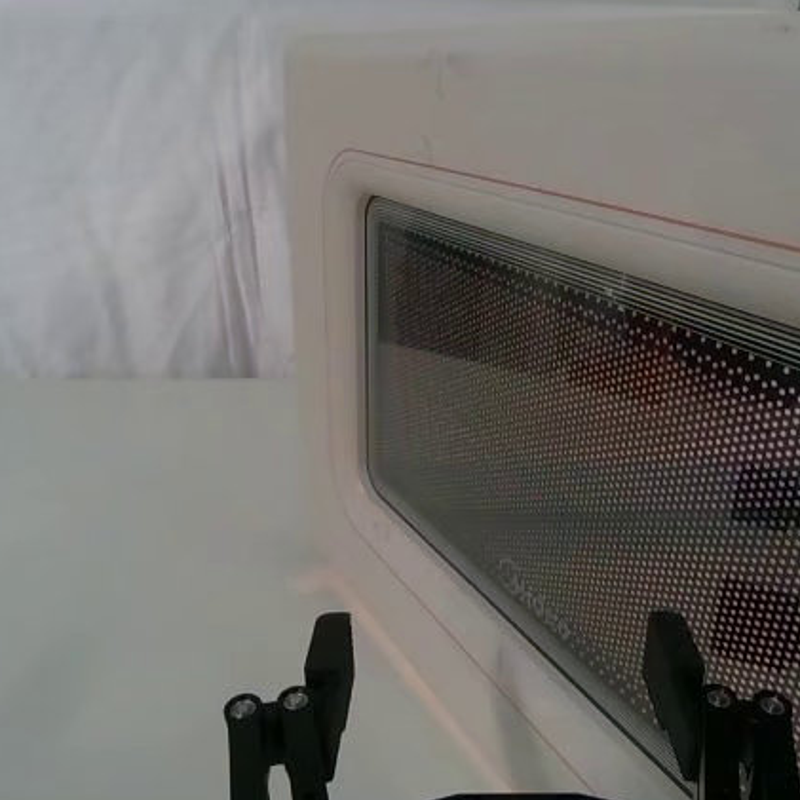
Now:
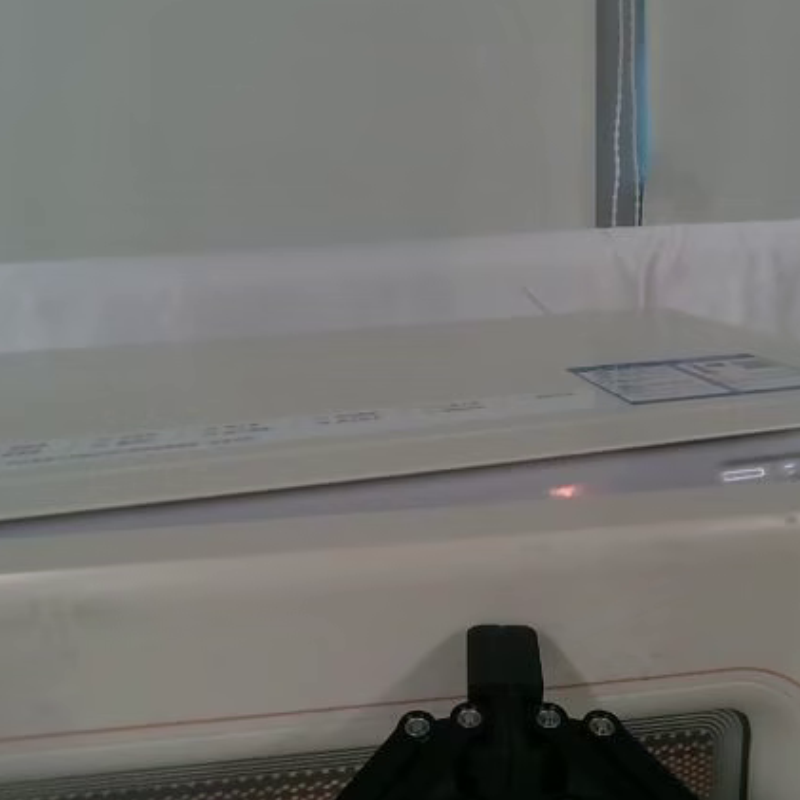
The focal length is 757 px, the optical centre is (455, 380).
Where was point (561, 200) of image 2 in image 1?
[767, 6]
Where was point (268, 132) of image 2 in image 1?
out of view
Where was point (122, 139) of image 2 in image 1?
out of view
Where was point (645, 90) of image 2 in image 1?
out of view
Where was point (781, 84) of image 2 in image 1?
out of view
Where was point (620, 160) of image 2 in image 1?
out of view
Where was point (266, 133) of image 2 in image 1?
out of view
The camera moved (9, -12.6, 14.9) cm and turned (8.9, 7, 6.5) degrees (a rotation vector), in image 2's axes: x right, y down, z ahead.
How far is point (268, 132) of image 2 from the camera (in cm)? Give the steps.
Match in image 1: out of view, so can't triangulate
Depth by eye ≈ 71.1 cm
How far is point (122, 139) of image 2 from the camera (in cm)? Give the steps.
Match in image 1: out of view, so can't triangulate
Depth by eye ≈ 68.7 cm
